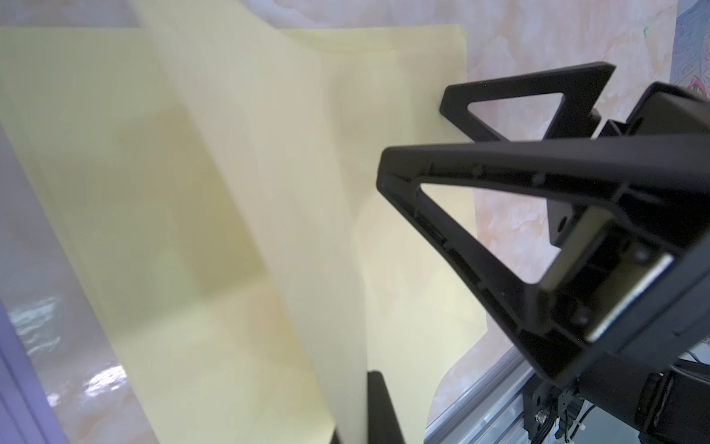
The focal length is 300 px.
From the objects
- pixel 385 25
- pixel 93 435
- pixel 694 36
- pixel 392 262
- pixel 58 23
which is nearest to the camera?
pixel 58 23

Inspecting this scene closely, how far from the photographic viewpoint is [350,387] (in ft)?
0.28

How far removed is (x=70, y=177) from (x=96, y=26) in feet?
0.15

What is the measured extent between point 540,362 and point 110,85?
0.16 metres

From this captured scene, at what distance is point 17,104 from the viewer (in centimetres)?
9.3

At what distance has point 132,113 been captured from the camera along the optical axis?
0.11 m

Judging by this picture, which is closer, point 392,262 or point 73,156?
point 73,156

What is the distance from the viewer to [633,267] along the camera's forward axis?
63mm

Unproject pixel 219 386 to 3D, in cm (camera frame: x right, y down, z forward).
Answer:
(-6.0, 6.9, 13.8)

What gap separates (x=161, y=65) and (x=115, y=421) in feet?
0.41

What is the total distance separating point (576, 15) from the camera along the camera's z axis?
0.23m

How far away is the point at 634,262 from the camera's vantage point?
62mm

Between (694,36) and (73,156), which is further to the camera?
(694,36)

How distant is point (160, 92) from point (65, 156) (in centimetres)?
3.5

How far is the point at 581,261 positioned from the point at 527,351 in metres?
0.03

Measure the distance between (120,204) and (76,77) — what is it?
0.128ft

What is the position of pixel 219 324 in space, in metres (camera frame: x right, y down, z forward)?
(-0.058, 0.042, 0.133)

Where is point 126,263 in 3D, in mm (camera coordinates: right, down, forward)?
(-83, 14, 113)

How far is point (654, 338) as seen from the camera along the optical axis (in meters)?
0.07

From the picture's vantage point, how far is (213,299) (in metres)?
0.13

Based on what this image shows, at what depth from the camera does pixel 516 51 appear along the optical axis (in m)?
0.20

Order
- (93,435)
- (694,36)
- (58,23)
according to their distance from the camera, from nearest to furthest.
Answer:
(58,23)
(93,435)
(694,36)

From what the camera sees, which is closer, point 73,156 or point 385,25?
point 73,156
